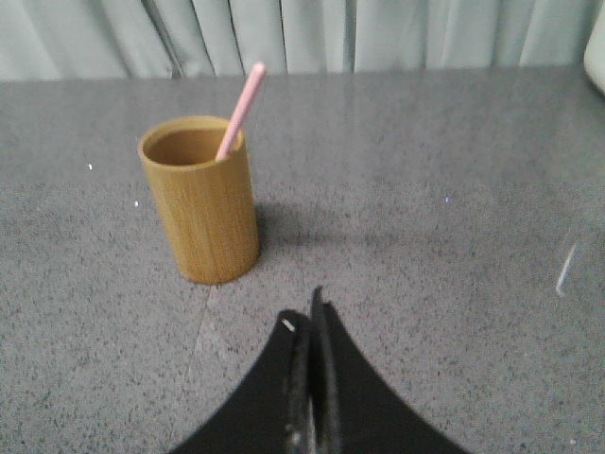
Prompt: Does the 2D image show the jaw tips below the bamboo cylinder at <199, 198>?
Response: Yes

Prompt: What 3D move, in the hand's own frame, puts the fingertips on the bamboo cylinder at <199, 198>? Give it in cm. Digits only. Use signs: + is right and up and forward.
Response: -8, -4, 24

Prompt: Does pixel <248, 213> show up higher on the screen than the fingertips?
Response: Yes

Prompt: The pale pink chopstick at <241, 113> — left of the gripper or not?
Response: Yes

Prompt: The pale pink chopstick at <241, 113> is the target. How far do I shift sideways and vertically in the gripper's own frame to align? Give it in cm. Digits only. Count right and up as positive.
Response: -4, 3

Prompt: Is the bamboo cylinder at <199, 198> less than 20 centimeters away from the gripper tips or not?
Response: No

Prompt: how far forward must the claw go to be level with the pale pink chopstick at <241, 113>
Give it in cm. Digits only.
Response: 22

